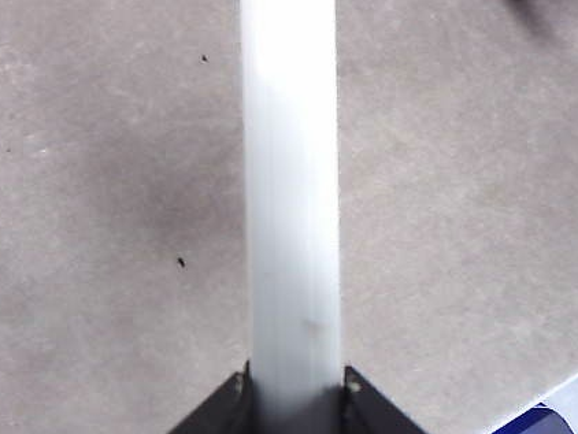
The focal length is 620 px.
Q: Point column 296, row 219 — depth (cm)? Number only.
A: 11.5
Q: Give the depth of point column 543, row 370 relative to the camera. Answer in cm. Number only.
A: 31.6
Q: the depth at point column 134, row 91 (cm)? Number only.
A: 35.5
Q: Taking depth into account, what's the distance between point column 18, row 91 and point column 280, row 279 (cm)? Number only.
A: 28.9
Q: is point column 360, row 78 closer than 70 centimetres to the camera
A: yes
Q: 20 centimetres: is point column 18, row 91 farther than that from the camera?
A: yes
